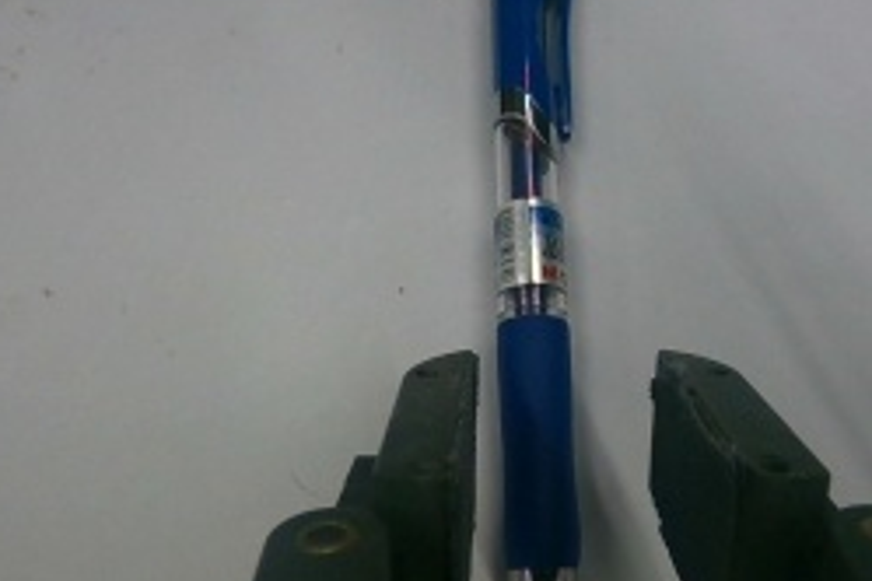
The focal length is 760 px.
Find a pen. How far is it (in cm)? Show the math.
Location: (530, 530)
Opposite edges: (499, 318), (566, 318)
Apparent span = 566 − 499 = 67 px
True span ≈ 1.1 cm
Depth = focal length × true span ÷ apparent span = 760 × 1.1 ÷ 67 = 12.5 cm
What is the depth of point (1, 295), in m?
0.14
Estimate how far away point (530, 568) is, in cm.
11.4
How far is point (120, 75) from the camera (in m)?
0.15
